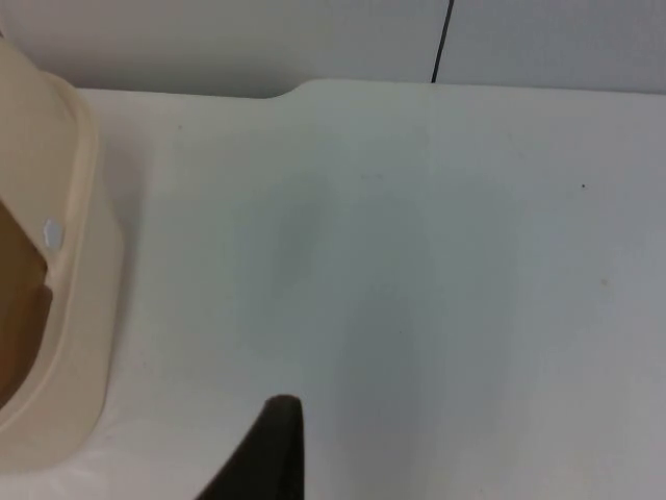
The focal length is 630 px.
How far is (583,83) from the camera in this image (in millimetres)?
599

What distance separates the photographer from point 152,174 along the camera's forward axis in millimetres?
555

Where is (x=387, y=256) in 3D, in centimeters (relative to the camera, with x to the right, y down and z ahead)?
(4.6, -0.9, 51.9)

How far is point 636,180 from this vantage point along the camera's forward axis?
0.558 m

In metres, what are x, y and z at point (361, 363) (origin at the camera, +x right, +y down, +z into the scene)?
(0.022, 0.071, 0.475)

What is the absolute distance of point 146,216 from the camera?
534 mm

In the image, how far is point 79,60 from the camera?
23.72 inches

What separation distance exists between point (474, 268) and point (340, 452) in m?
0.183

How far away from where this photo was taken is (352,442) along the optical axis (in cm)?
44.8

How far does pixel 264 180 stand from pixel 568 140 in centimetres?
27.7

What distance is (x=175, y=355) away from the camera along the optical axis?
476mm

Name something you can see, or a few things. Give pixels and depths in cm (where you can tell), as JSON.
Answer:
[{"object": "box", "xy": [74, 260], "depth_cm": 36.5}, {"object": "table", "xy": [416, 260], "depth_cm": 51.8}, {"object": "amber lid", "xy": [16, 313]}]

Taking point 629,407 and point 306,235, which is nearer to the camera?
point 629,407

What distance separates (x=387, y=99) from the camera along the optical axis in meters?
0.599

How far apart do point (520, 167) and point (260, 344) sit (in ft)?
0.913

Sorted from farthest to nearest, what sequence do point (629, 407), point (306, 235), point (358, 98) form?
1. point (358, 98)
2. point (306, 235)
3. point (629, 407)

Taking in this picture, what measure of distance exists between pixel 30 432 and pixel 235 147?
304mm

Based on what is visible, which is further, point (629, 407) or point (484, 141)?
point (484, 141)
